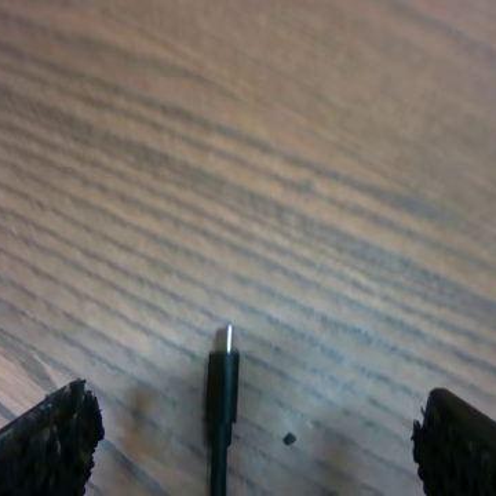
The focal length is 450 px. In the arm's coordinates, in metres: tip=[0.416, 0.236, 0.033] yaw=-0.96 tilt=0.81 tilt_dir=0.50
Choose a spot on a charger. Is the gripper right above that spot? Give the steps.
Charger: pixel (225, 400)
Where the gripper would land: (248, 413)
Gap right in the picture: about -0.007 m
Gap up in the picture: about 0.004 m
Picture right, in the arm's axes = (cos(yaw), sin(yaw)) = (cos(-0.96), sin(-0.96)) = (0.574, -0.819)
Picture up, in the arm's axes = (-sin(yaw), cos(yaw)) = (0.819, 0.574)
Move = gap right * picture right + gap up * picture up = -0.007 * (0.574, -0.819) + 0.004 * (0.819, 0.574) = (-0.001, 0.008) m
New position = tip + move = (0.416, 0.236) + (-0.001, 0.008) = (0.415, 0.244) m
Distance to move = sqrt((-0.001)^2 + 0.008^2) = 0.008 m
Lined up (within 0.02 m)? 0.008 < 0.02, so yes
